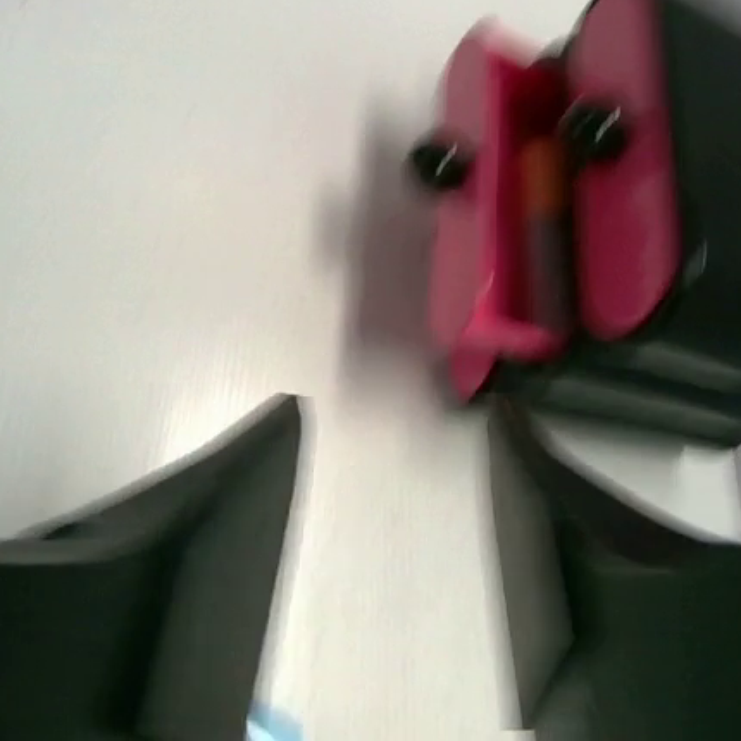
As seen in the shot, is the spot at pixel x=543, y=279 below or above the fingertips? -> Above.
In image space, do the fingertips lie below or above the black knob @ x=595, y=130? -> Below.
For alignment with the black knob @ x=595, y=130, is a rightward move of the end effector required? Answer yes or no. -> Yes.
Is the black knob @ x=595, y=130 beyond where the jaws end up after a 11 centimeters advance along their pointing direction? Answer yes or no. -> Yes.
